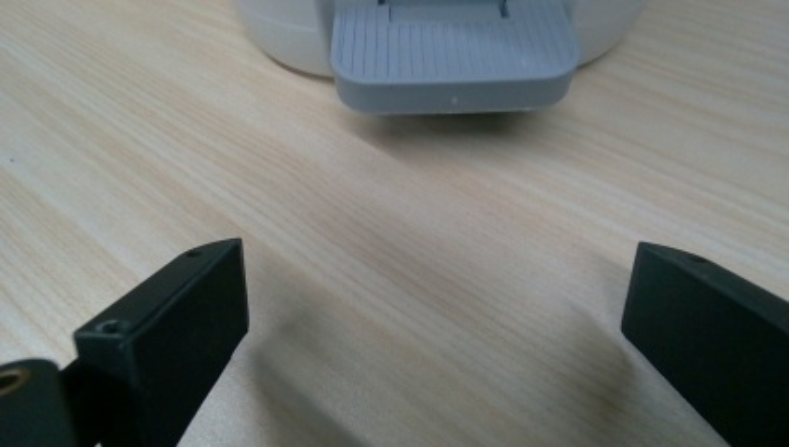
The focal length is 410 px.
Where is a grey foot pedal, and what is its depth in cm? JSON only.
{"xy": [434, 56], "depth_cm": 10.7}
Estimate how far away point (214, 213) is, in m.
0.122
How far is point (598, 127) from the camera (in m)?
0.135
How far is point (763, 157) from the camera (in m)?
0.128
